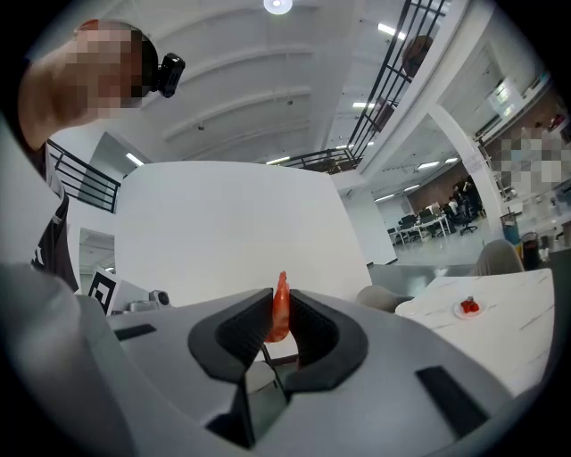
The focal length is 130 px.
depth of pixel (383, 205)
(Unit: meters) 6.065 meters.
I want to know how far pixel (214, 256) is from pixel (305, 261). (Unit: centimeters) 91.1 centimeters.
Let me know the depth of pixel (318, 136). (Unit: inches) 197.4 inches.
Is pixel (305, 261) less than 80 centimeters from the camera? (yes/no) No.
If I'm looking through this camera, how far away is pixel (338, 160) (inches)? 146.5 inches.
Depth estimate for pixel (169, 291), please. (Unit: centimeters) 106.8 centimeters.
